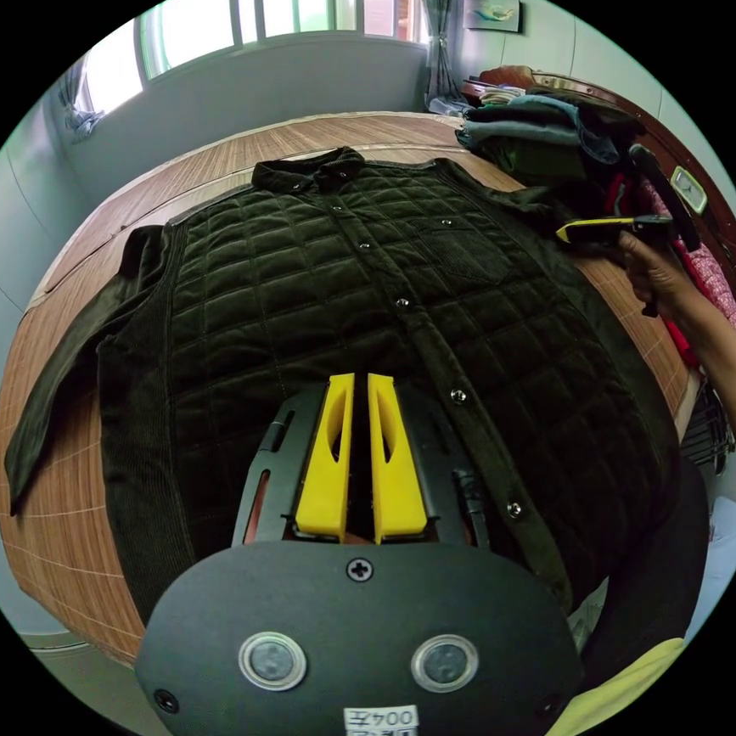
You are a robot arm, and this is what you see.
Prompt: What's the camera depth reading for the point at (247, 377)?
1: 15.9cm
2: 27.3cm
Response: 1: 15.9cm

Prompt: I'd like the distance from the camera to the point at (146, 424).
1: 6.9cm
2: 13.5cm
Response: 2: 13.5cm

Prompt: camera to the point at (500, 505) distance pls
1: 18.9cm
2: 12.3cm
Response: 2: 12.3cm

